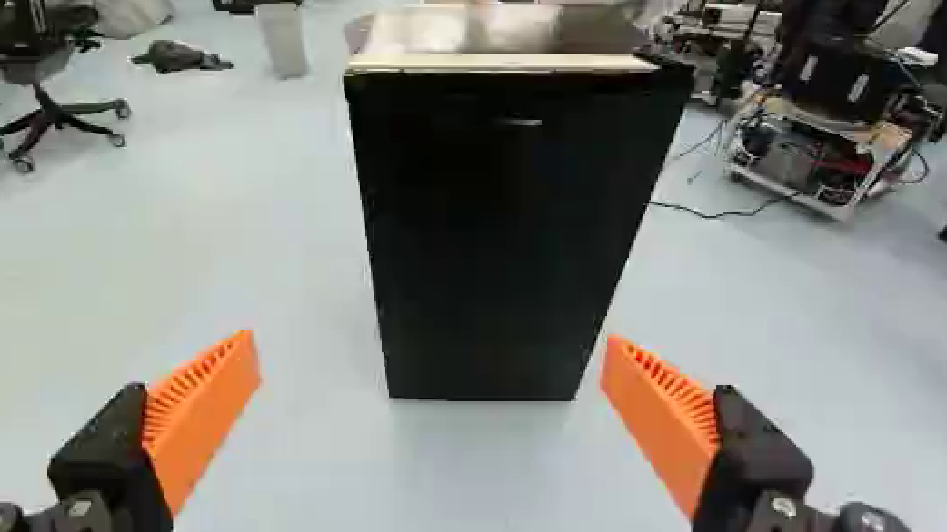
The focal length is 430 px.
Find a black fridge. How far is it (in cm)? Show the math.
Pixel: (500, 231)
Opposite edges: (362, 202), (647, 202)
Size in pixels = 647 - 362 = 285 px
Actual size ≈ 44.7 cm
Distance = focal length · actual size / size in pixels = 430 · 44.7 / 285 = 67.4 cm
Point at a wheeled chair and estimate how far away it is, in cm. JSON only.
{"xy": [37, 39], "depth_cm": 153.2}
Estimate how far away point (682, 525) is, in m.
0.846
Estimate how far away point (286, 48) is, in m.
2.632
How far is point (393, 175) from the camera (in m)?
0.655
